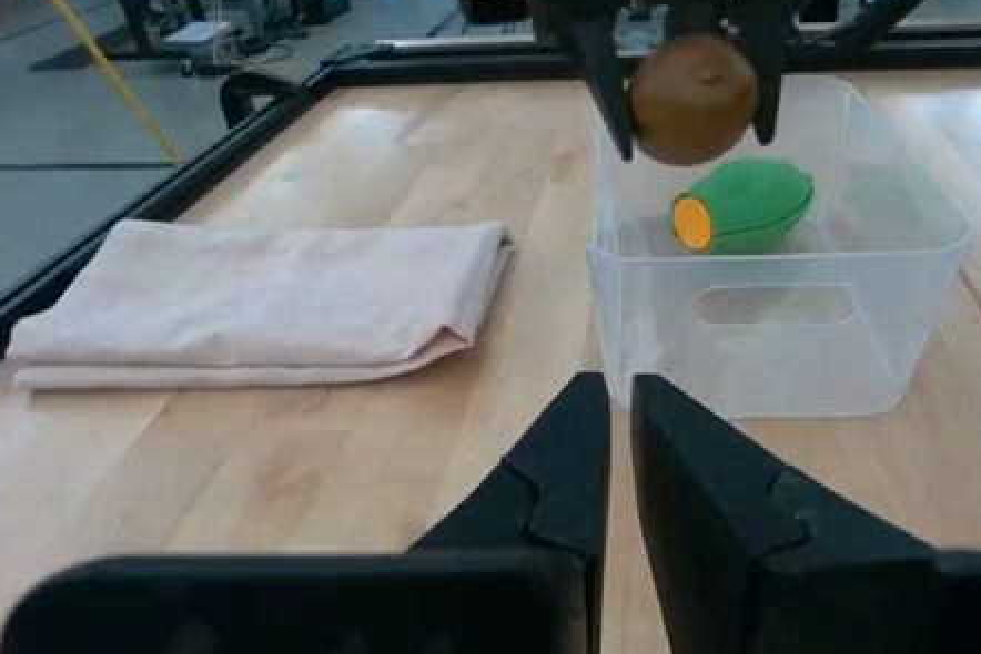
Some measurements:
**If I pad the canvas so the brown kiwi-like ball ends up centred, which side needs no padding, right or left?**
left

**If the robot shifts sideways to the camera's left, does it go away from or toward the brown kiwi-like ball?**
away from

